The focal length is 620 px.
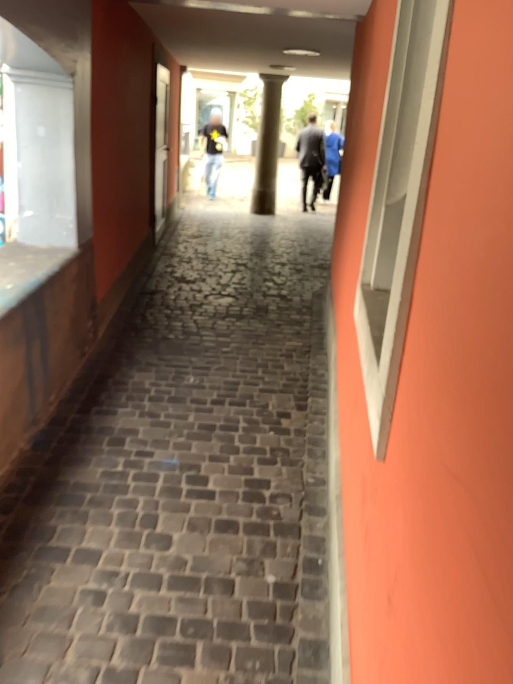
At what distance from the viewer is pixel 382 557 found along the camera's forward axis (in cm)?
107

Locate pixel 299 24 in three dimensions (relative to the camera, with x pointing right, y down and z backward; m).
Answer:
(0.32, -2.33, -4.50)

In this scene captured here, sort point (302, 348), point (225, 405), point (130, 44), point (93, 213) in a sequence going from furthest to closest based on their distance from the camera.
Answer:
point (130, 44) → point (302, 348) → point (93, 213) → point (225, 405)

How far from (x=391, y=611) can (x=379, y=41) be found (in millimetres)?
2431

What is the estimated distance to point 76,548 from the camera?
1.98 meters

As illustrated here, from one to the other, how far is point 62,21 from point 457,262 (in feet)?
9.04

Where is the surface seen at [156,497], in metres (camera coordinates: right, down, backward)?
(-0.37, 0.58, -2.29)

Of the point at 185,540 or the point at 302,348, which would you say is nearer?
the point at 185,540

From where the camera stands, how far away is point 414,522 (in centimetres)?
83

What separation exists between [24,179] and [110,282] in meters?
1.24

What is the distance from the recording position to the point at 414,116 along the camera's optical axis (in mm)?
1456

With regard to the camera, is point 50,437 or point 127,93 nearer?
point 50,437

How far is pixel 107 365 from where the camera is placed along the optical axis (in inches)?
138

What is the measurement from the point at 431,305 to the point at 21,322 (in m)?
1.92

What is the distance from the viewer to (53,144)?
3.17 metres

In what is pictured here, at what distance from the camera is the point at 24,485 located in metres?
2.28

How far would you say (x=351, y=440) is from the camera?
1.88m

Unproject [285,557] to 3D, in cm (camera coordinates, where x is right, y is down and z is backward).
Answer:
(9, 71, -203)

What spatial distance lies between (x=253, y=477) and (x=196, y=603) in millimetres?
735

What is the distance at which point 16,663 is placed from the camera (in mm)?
1556

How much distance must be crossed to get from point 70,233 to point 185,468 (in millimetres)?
1564

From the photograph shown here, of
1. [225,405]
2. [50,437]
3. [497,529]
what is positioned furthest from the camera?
[225,405]

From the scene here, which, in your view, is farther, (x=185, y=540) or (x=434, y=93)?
(x=185, y=540)
